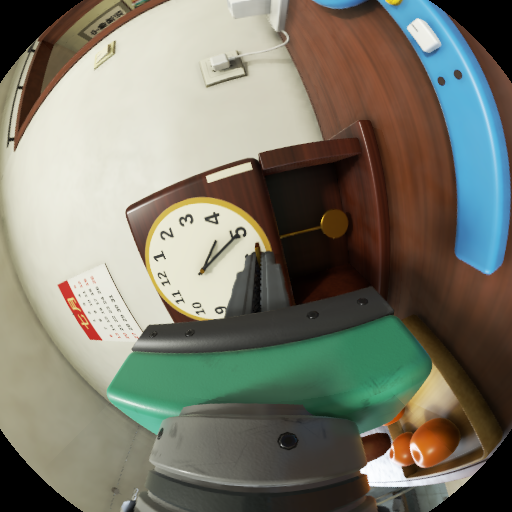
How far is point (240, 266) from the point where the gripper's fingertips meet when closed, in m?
0.041

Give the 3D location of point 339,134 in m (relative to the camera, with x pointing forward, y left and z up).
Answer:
(0.200, -0.115, 0.167)

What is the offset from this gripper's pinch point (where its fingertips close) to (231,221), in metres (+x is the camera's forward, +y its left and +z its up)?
(0.015, 0.033, 0.045)

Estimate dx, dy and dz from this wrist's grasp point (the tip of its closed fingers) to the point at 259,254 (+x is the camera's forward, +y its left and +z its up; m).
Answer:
(-0.017, 0.003, 0.009)

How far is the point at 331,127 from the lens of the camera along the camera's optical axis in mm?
246

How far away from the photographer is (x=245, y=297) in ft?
0.356

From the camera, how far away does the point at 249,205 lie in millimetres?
194

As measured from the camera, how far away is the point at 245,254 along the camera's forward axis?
213 mm

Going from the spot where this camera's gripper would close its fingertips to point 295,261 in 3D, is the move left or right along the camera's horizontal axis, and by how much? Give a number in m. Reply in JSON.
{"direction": "right", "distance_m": 0.062}

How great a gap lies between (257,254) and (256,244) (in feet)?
0.040

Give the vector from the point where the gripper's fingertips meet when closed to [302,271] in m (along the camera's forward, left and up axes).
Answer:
(0.138, -0.077, -0.020)

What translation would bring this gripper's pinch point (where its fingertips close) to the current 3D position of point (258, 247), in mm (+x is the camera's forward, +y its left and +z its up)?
(-18, 4, 15)

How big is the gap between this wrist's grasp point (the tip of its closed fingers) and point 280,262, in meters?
0.039

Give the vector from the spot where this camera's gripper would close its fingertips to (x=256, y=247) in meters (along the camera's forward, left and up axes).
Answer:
(-0.018, 0.005, 0.015)

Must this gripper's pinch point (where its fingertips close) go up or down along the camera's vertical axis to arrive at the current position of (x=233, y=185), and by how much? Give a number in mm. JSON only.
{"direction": "up", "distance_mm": 82}

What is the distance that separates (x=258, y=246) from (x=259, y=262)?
1.5 centimetres

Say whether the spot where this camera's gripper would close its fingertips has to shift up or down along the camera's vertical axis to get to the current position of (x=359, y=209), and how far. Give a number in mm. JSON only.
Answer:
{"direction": "up", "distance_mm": 72}

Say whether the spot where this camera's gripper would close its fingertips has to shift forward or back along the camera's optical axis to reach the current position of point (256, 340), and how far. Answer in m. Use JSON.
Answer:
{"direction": "back", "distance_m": 0.126}

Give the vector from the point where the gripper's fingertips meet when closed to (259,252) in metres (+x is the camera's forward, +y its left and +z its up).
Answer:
(-0.017, 0.003, 0.011)
